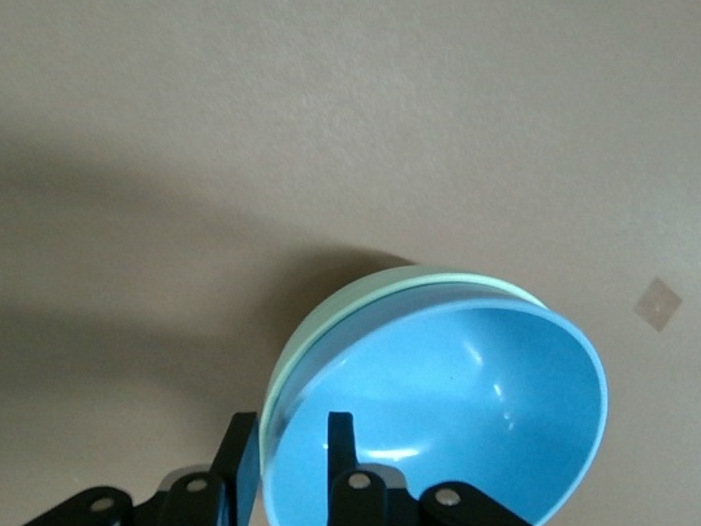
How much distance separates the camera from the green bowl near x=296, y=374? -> Around 17.6 cm.
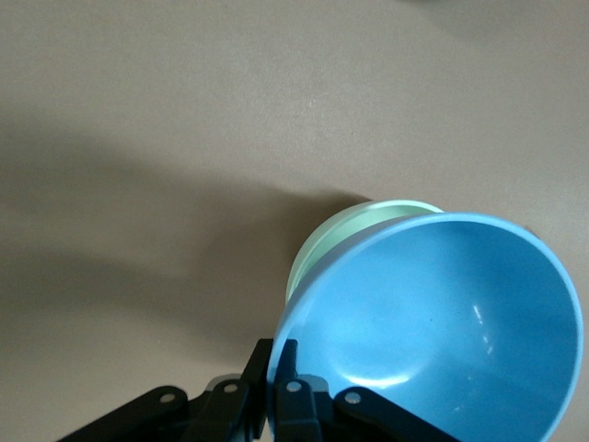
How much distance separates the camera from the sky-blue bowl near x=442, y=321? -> Around 17.5 cm.
